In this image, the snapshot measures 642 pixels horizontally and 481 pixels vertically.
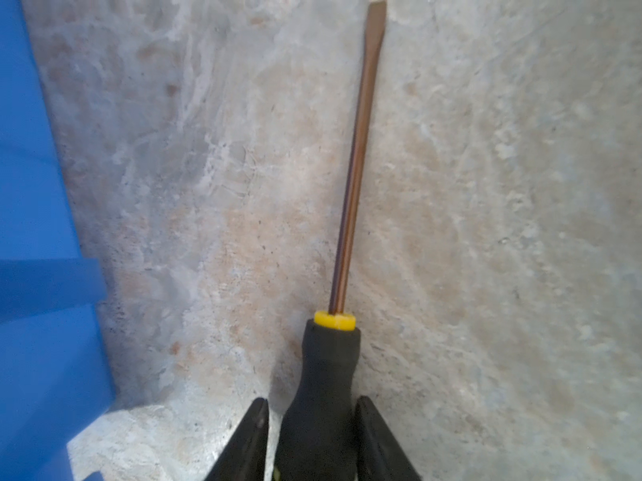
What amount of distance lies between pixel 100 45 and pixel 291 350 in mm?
133

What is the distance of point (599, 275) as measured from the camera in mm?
86

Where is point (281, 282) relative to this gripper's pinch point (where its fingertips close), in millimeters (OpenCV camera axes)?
(-12, -39, 4)

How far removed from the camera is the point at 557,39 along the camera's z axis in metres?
0.086

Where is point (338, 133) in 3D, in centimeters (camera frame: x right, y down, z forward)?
(0.6, -3.5, 9.5)

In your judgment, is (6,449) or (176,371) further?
(176,371)

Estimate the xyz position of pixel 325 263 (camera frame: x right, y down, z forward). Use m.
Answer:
(0.001, 0.008, 0.096)

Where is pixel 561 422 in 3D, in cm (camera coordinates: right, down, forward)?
(7.7, 5.4, 8.7)

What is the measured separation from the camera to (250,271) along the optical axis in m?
0.099

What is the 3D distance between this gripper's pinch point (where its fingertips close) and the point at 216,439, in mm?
43

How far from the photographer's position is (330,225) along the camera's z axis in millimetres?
96

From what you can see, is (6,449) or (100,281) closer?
(6,449)

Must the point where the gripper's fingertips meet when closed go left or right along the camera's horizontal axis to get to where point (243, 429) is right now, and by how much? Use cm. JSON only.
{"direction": "left", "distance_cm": 2.0}

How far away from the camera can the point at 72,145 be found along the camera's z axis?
0.350 feet

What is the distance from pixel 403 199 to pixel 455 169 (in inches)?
0.73

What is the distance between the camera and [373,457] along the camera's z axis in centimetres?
6.8

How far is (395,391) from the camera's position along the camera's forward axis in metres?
0.093

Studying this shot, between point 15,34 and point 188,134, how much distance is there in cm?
7.7

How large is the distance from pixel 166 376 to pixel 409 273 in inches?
3.91

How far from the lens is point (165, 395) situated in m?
0.103

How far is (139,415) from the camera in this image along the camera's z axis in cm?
10.5

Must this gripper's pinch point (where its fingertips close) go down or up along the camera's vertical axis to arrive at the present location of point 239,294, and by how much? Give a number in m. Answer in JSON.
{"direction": "up", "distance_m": 0.034}

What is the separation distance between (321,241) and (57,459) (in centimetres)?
10.5

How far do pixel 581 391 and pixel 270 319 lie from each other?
103 millimetres

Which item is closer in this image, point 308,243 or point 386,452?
point 386,452
